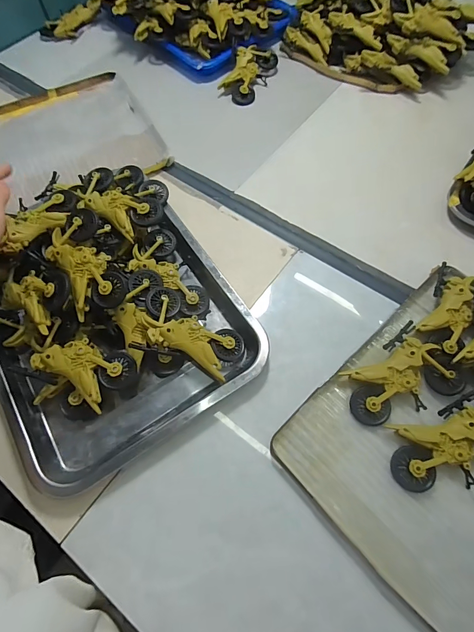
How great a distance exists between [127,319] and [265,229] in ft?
0.709

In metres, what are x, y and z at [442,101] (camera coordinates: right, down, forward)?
(0.333, -0.348, 0.559)

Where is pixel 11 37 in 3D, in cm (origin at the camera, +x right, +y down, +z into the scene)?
(-42.5, -52.3, 64.5)

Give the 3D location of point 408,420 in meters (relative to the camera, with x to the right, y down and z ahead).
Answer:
(0.174, 0.106, 0.350)

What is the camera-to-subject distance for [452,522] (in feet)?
1.002

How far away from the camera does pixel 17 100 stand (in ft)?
1.900

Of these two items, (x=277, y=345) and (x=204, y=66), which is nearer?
(x=277, y=345)

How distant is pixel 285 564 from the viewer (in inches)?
11.79

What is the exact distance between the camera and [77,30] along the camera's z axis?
651 mm

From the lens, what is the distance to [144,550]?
1.012ft

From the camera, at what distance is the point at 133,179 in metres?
0.471

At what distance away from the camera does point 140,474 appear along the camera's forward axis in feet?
1.089

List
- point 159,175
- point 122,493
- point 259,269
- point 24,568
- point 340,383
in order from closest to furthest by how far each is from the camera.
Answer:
point 24,568 → point 122,493 → point 340,383 → point 259,269 → point 159,175

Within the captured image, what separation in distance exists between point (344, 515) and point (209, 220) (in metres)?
0.373

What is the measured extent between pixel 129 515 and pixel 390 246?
16.90 inches

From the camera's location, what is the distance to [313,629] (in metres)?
0.280

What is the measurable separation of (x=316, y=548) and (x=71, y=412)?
0.872 ft

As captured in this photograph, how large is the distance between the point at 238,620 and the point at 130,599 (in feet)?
0.303

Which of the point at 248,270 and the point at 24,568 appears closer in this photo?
the point at 24,568

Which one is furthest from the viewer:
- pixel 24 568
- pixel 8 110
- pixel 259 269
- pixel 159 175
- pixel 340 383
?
pixel 8 110

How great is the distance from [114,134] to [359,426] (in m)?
0.525

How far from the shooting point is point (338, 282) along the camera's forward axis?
424 millimetres

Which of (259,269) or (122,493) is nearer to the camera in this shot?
(122,493)
